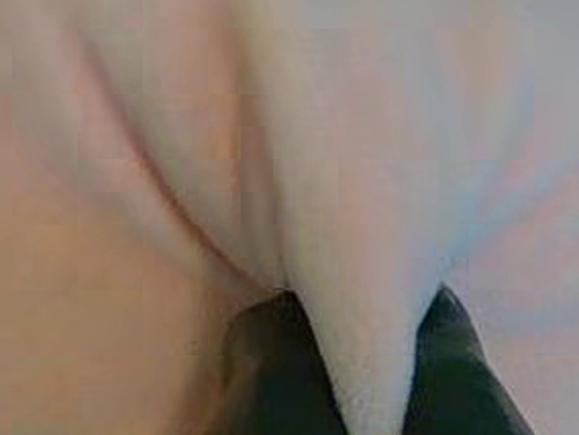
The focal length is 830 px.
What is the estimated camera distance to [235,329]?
3.14 inches

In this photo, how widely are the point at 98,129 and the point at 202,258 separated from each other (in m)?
0.024

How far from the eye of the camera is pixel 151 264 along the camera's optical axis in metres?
0.109

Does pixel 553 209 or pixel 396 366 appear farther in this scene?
pixel 553 209

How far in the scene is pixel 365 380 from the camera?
7.2 centimetres

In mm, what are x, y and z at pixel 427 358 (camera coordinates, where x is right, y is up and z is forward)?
(12, -13, 75)

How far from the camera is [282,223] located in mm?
88

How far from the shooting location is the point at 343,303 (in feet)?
0.253

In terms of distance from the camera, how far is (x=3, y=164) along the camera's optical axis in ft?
0.379

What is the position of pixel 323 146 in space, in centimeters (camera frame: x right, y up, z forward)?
(0.4, 0.8, 9.1)

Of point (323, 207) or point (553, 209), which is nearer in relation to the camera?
point (323, 207)

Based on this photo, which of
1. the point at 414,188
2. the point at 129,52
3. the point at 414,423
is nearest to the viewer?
the point at 414,423

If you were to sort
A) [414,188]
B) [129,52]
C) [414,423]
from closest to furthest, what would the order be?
1. [414,423]
2. [414,188]
3. [129,52]

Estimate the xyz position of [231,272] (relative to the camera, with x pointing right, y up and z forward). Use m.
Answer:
(-0.008, -0.007, 0.107)

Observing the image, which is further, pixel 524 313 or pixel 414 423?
pixel 524 313

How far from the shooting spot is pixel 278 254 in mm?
89

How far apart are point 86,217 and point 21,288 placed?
0.013 metres

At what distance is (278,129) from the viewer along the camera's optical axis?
3.73 inches

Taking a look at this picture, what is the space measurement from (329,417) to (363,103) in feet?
0.143

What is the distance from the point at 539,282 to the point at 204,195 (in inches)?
1.91

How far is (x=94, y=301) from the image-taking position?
109 mm
